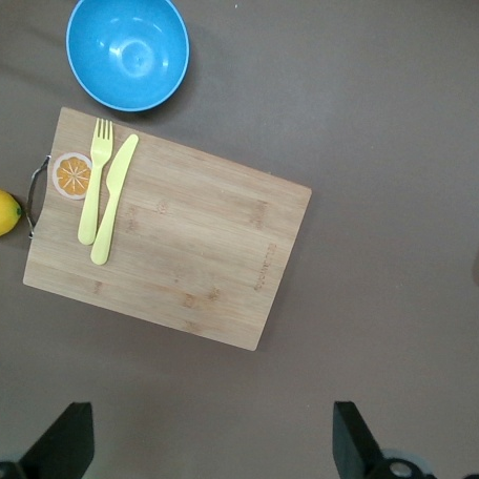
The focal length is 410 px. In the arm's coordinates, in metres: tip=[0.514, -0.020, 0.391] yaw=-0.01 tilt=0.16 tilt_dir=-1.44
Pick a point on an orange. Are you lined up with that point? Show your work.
Orange: pixel (71, 170)
Where the gripper would land: (224, 232)
Offset right in the picture ~ -0.188 m
Offset up in the picture ~ 0.082 m
Picture right, in the arm's axes = (cos(yaw), sin(yaw)) = (cos(-0.01), sin(-0.01)) = (1.000, -0.010)
Picture up, in the arm's axes = (-sin(yaw), cos(yaw)) = (0.010, 1.000)
Move = offset right * picture right + offset up * picture up = -0.188 * (1.000, -0.010) + 0.082 * (0.010, 1.000) = (-0.187, 0.084) m
Target = tip + move = (0.514, -0.020) + (-0.187, 0.084) = (0.327, 0.064) m
Length of the move = sqrt((-0.187)**2 + 0.084**2) = 0.205 m
Lined up (within 0.02 m)? 0.205 >= 0.02, so no
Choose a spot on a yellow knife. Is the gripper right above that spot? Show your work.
Yellow knife: pixel (118, 170)
Where the gripper would land: (224, 232)
Offset right in the picture ~ -0.131 m
Offset up in the picture ~ 0.082 m
Picture right, in the arm's axes = (cos(yaw), sin(yaw)) = (cos(-0.01), sin(-0.01)) = (1.000, -0.010)
Picture up, in the arm's axes = (-sin(yaw), cos(yaw)) = (0.010, 1.000)
Move = offset right * picture right + offset up * picture up = -0.131 * (1.000, -0.010) + 0.082 * (0.010, 1.000) = (-0.130, 0.083) m
Target = tip + move = (0.514, -0.020) + (-0.130, 0.083) = (0.384, 0.063) m
Length of the move = sqrt((-0.130)**2 + 0.083**2) = 0.154 m
Lined up (within 0.02 m)? 0.154 >= 0.02, so no
